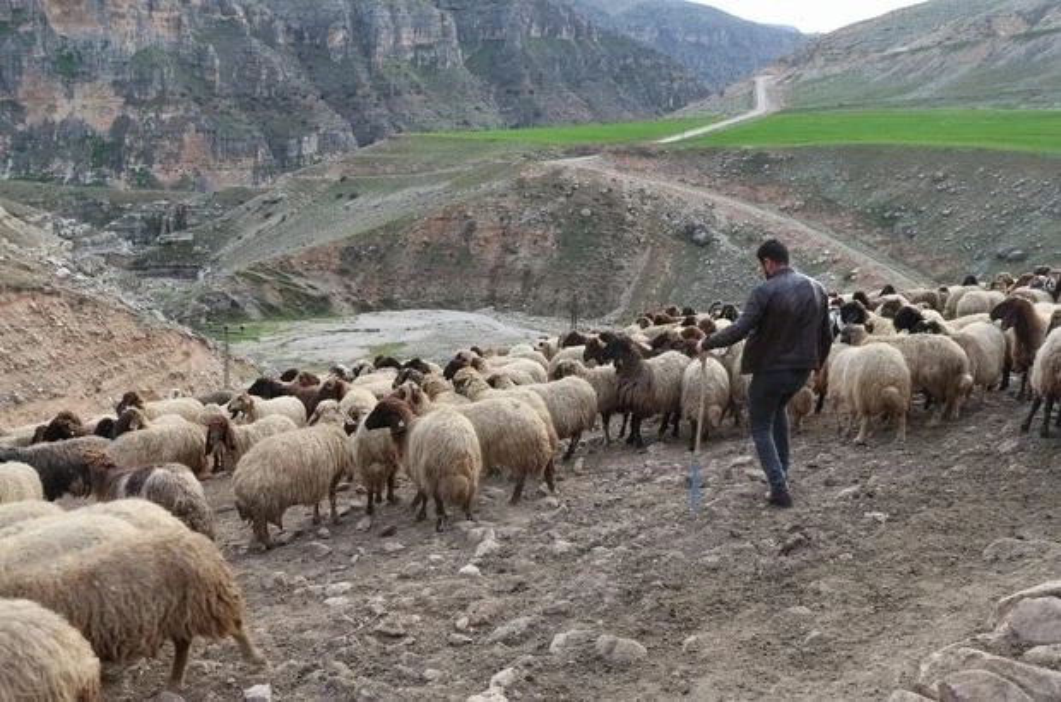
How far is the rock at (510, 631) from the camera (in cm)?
743.8
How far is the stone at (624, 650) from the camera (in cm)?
688.7
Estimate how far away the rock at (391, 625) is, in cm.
768.8
